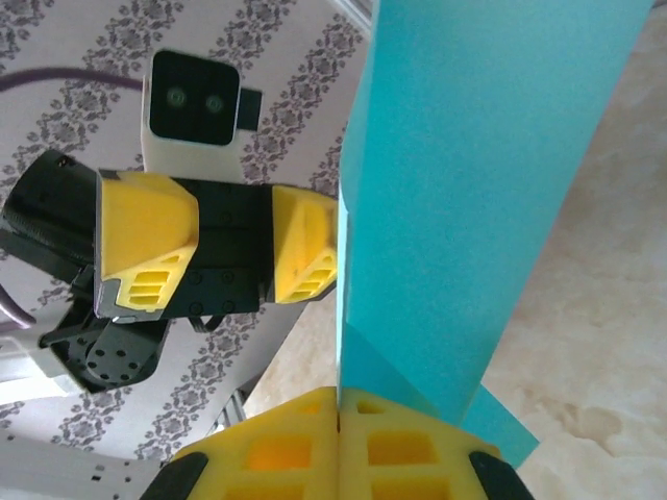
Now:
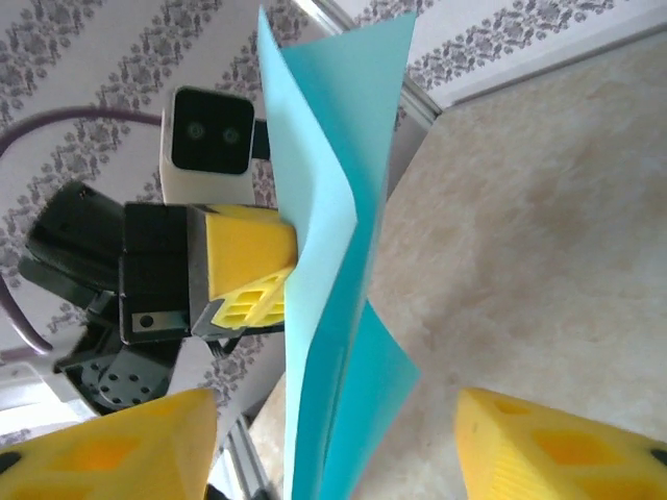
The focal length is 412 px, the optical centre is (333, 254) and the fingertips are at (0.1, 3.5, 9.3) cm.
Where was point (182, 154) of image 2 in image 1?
[162, 122]
